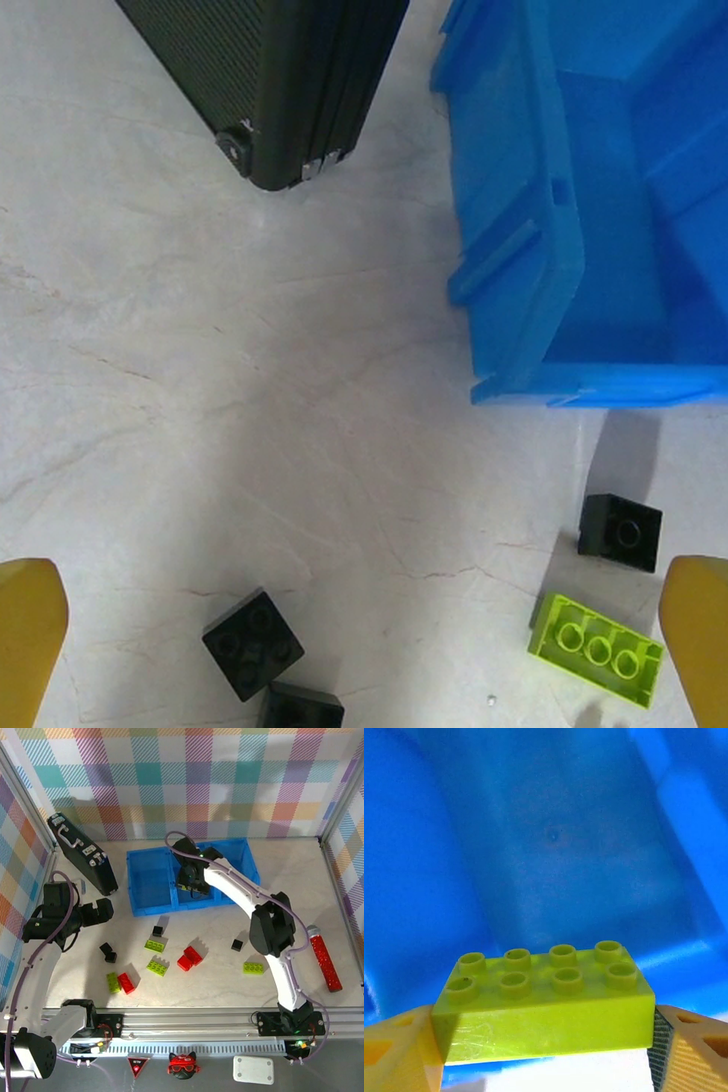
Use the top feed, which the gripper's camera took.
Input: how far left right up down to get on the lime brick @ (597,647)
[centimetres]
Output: 11.8 centimetres to the right, 17.8 centimetres down.
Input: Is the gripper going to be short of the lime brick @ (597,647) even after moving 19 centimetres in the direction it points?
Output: No.
